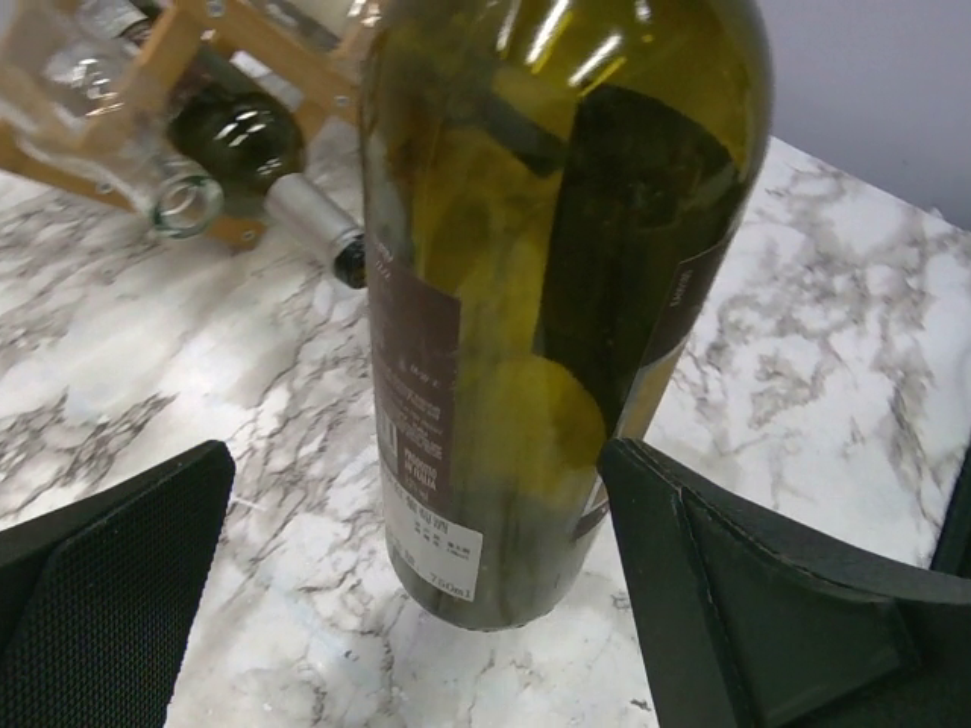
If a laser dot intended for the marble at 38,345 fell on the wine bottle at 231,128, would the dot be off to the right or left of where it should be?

right

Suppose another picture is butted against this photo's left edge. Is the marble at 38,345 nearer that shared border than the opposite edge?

yes

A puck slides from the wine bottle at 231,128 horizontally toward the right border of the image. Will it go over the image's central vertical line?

yes

